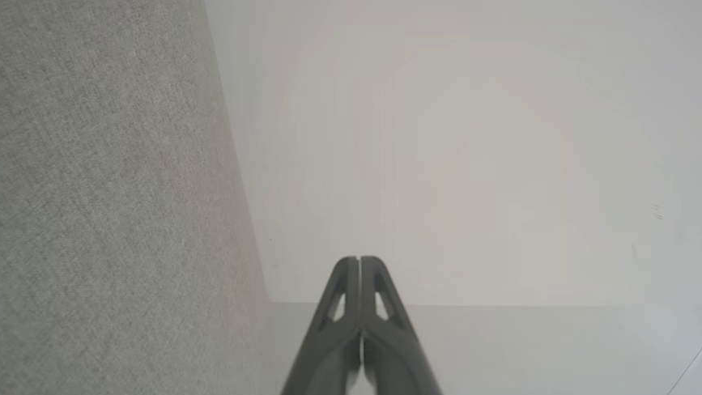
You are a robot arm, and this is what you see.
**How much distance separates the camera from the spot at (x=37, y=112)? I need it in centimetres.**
15.3 centimetres.

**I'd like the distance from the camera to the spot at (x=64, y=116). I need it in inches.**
6.5 inches.

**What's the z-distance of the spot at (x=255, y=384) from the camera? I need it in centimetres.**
42.9 centimetres.

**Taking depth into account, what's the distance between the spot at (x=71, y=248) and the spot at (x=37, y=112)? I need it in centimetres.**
5.7 centimetres.

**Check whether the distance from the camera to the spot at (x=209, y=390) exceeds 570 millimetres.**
Nope.

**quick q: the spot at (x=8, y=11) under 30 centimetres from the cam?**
Yep.

